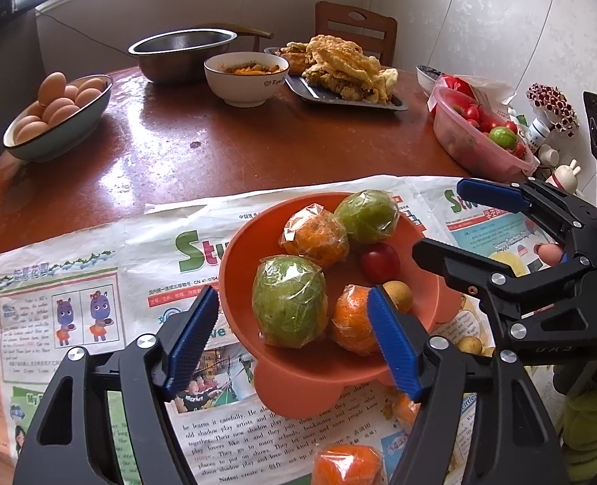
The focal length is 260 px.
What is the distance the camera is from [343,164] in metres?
0.271

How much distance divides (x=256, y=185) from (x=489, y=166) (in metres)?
0.323

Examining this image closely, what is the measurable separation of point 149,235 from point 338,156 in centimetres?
20.9

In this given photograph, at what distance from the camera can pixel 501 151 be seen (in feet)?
0.824

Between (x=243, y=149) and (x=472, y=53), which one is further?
(x=472, y=53)

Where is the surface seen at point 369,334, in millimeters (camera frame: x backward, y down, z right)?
(-134, 51, 39)

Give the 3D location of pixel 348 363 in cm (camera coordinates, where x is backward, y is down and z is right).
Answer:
(-14.6, 7.4, 3.1)

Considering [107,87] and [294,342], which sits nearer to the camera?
[294,342]

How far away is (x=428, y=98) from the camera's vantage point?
1.596 ft

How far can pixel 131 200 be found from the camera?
7.79 inches

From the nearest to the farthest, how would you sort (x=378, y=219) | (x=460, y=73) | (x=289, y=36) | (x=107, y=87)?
(x=378, y=219)
(x=107, y=87)
(x=460, y=73)
(x=289, y=36)

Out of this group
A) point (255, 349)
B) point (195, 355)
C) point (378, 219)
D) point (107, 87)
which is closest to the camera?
point (195, 355)

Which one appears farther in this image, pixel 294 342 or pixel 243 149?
pixel 243 149

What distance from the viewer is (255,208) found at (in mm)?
211

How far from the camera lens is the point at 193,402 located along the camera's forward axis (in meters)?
0.125

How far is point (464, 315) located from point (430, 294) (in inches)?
2.28

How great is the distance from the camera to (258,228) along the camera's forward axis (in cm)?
17.6

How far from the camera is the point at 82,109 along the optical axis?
187 millimetres

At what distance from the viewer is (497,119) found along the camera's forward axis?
0.351 metres

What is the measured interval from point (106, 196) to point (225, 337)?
17.4cm

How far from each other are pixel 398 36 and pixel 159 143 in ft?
3.955

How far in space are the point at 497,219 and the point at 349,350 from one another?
0.283 metres

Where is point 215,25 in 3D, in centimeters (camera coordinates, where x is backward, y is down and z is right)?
(-75.0, -87.5, -33.3)
